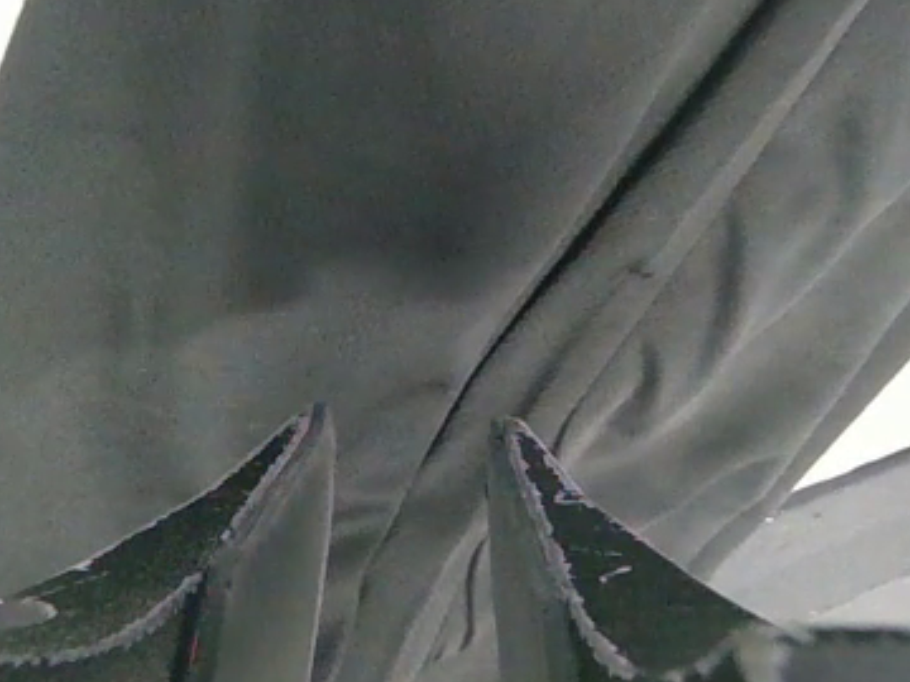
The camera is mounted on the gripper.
Question: Camera-to-black cloth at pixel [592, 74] range? [meters] Digits only.
Answer: 0.167

Question: hmm, the black cloth... left of my hand or right?
Answer: right

